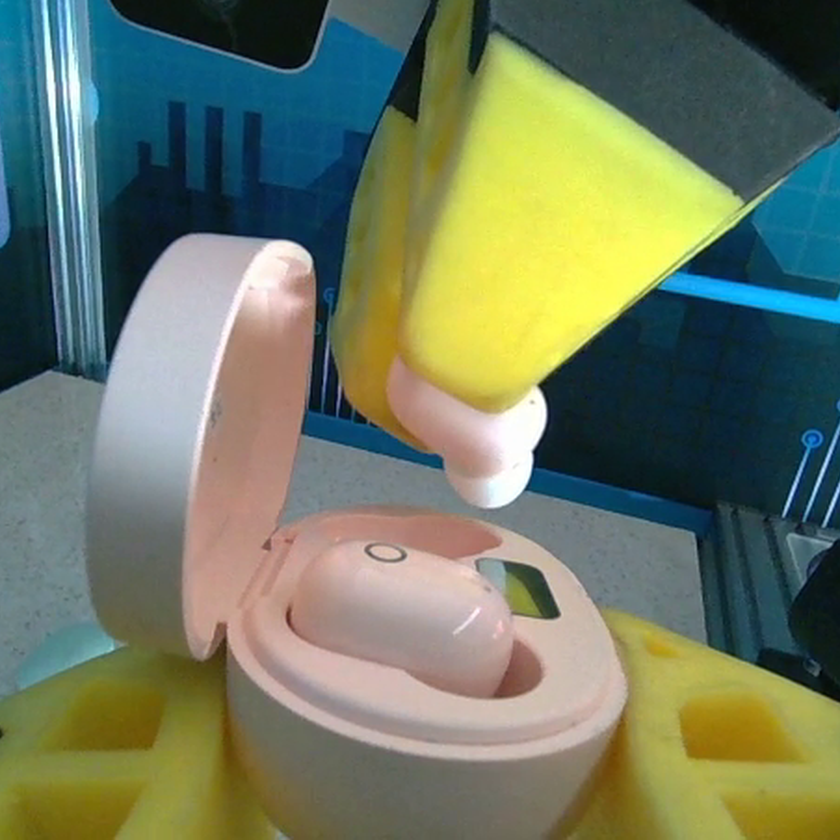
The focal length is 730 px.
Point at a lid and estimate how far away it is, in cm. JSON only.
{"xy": [209, 383], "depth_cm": 5.4}
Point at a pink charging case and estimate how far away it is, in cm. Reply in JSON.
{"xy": [352, 748], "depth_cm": 5.4}
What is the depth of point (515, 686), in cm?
6.6
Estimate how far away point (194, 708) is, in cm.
6.4
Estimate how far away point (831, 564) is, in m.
0.38
